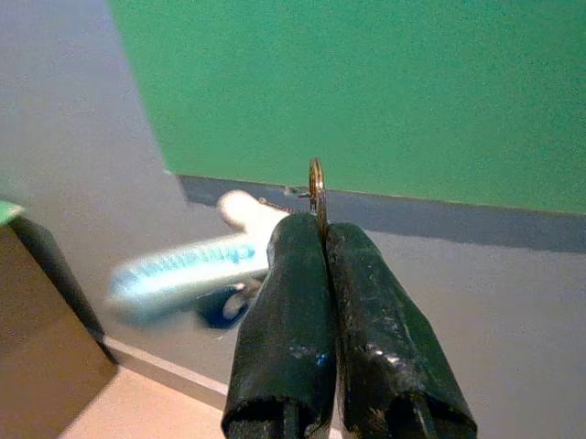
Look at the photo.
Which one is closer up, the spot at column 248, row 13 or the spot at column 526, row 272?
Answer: spot at column 248, row 13
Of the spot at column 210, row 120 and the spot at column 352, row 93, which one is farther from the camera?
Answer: spot at column 210, row 120
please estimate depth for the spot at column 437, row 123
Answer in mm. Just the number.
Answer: 273
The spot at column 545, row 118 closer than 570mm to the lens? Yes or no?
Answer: yes
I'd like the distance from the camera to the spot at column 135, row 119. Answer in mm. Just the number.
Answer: 407
